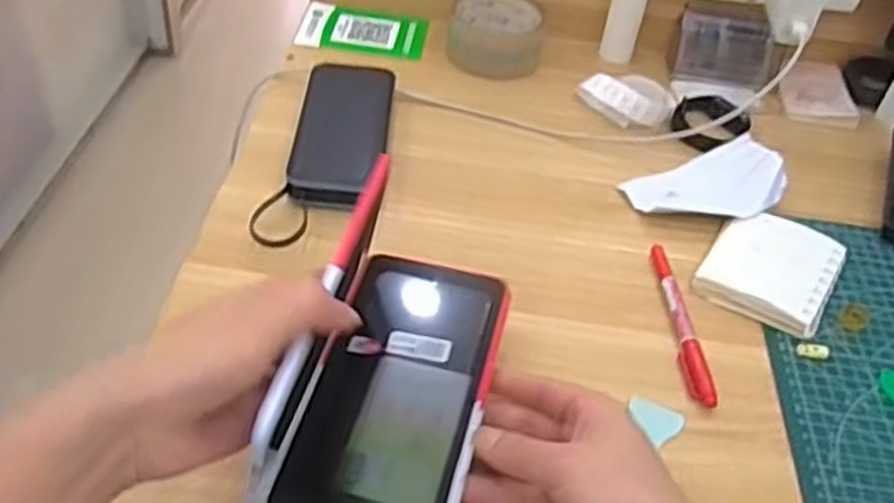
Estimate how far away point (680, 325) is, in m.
0.546
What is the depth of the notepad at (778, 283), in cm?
59.1
